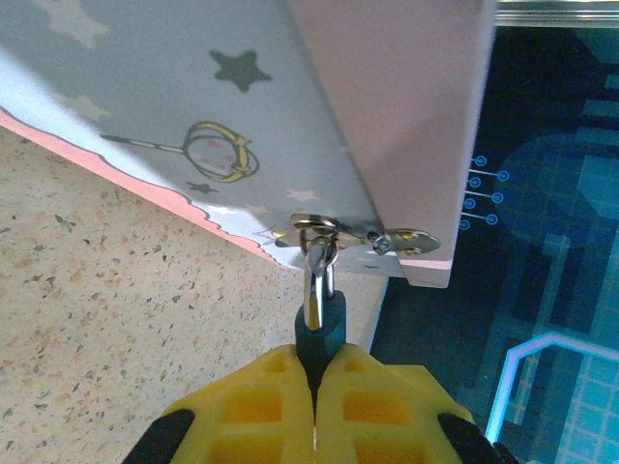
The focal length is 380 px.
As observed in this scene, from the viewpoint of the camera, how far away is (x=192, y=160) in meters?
0.075

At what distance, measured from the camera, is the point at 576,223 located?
0.568 metres

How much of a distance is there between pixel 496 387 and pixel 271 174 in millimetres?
648

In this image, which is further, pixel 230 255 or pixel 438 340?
pixel 438 340

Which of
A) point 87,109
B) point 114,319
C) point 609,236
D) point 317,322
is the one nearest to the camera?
point 87,109

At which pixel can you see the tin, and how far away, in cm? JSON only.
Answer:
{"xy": [174, 105], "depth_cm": 5.7}

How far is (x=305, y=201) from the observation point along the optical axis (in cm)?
8.4

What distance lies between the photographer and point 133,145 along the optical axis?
0.242 ft

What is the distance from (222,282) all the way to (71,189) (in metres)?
0.090

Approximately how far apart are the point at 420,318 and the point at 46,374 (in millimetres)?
603

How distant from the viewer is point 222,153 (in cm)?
6.9

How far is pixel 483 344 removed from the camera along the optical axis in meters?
0.601

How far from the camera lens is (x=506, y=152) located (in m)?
0.615

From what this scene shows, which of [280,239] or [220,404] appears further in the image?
[280,239]

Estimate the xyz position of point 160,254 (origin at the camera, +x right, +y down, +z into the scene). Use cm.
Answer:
(-5.5, 0.9, 13.9)

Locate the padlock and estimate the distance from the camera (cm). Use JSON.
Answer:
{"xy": [323, 326], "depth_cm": 8.4}

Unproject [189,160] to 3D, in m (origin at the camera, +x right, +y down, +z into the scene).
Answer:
(-0.024, -0.014, 0.076)

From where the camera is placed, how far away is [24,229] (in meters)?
0.095
